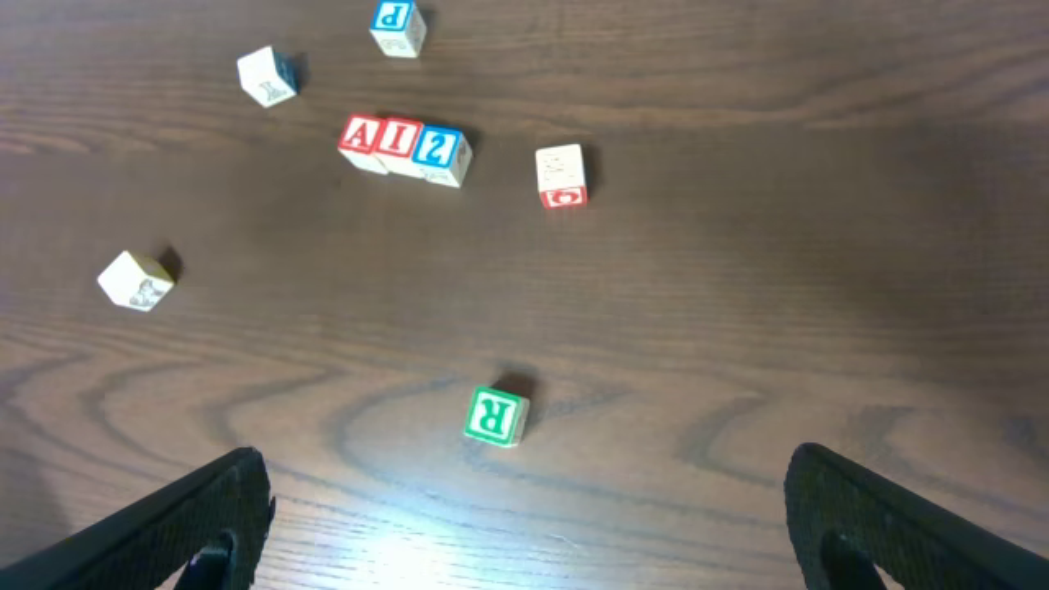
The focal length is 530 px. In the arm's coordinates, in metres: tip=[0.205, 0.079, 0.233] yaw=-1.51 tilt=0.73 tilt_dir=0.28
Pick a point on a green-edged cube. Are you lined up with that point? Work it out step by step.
Green-edged cube: at (497, 415)
Spot straight below the gripper: (599, 457)
Error right in the picture ≈ -0.057 m
Error up in the picture ≈ 0.023 m
Picture right, in the arm's axes = (cos(yaw), sin(yaw)) = (cos(-1.51), sin(-1.51)) = (0.061, -0.998)
Picture up, in the arm's axes = (-sin(yaw), cos(yaw)) = (0.998, 0.061)
Move = error right · picture right + error up · picture up = -0.057 · (0.061, -0.998) + 0.023 · (0.998, 0.061) = (0.019, 0.058) m
Target = tip + move = (0.205, 0.079) + (0.019, 0.058) = (0.224, 0.137) m
Distance to move = √(0.019² + 0.058²) = 0.061 m
Lined up (within 0.02 m)? 0.061 ≥ 0.02, so no
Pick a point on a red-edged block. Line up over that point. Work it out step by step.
Red-edged block: at (399, 138)
Spot straight below the gripper: (599, 457)
Error right in the picture ≈ -0.130 m
Error up in the picture ≈ 0.214 m
Picture right, in the arm's axes = (cos(yaw), sin(yaw)) = (cos(-1.51), sin(-1.51)) = (0.061, -0.998)
Picture up, in the arm's axes = (-sin(yaw), cos(yaw)) = (0.998, 0.061)
Move = error right · picture right + error up · picture up = -0.130 · (0.061, -0.998) + 0.214 · (0.998, 0.061) = (0.206, 0.143) m
Target = tip + move = (0.205, 0.079) + (0.206, 0.143) = (0.411, 0.222) m
Distance to move = √(0.206² + 0.143²) = 0.251 m
Lined up to begin with (within 0.02 m)? 0.251 ≥ 0.02, so no
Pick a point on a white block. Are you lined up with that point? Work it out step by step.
White block: at (136, 281)
Spot straight below the gripper: (599, 457)
Error right in the picture ≈ -0.331 m
Error up in the picture ≈ 0.121 m
Picture right, in the arm's axes = (cos(yaw), sin(yaw)) = (cos(-1.51), sin(-1.51)) = (0.061, -0.998)
Picture up, in the arm's axes = (-sin(yaw), cos(yaw)) = (0.998, 0.061)
Move = error right · picture right + error up · picture up = -0.331 · (0.061, -0.998) + 0.121 · (0.998, 0.061) = (0.101, 0.338) m
Target = tip + move = (0.205, 0.079) + (0.101, 0.338) = (0.306, 0.417) m
Distance to move = √(0.101² + 0.338²) = 0.353 m
Lined up (within 0.02 m)? 0.353 ≥ 0.02, so no
